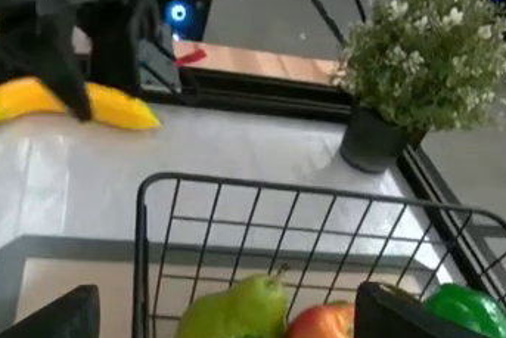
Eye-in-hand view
Which direction, right or left as seen in the image, should the green pepper @ (458, 304) be nudged to get it farther from the pear? Right.
Turn the picture a quarter turn counterclockwise: would the green pepper @ (458, 304) be below or above the pear? Above.
